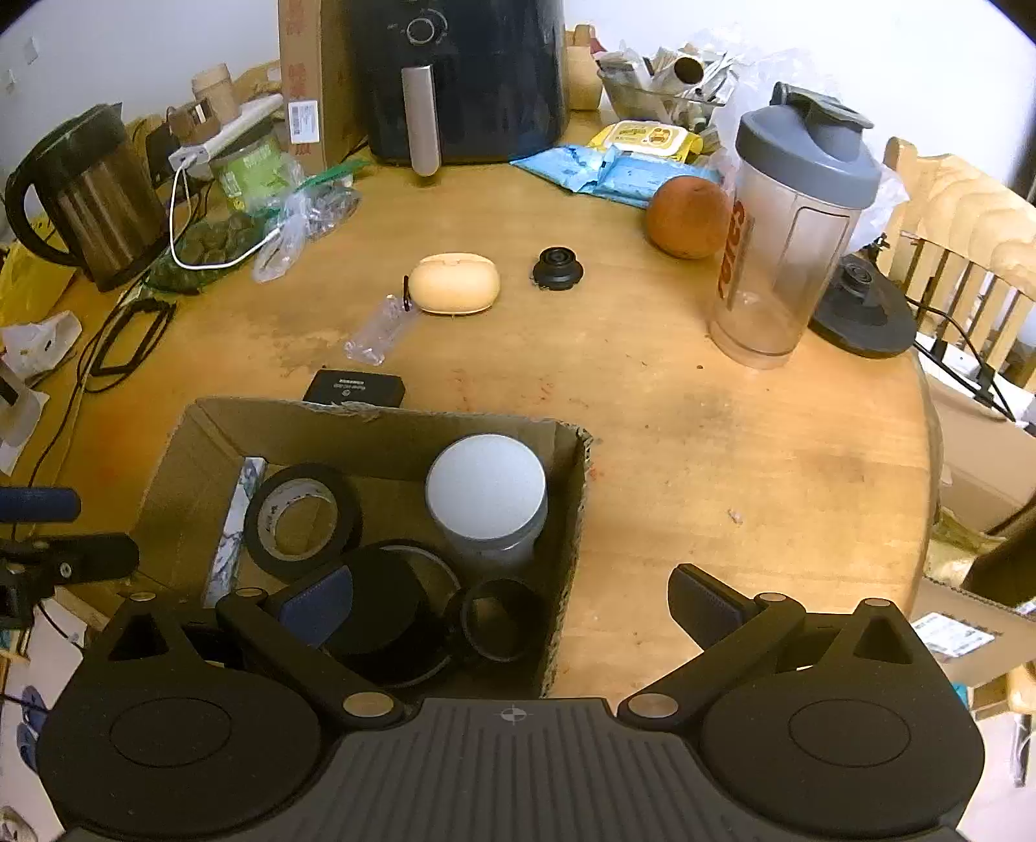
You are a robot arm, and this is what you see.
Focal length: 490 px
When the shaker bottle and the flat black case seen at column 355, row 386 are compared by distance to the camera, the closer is the shaker bottle.
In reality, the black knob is 0.04 m wide.
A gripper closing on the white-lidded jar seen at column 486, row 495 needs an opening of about 0.05 m.
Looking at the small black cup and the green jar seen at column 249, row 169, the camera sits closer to the small black cup.
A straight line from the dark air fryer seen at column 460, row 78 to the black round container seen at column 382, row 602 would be 0.52 m long.
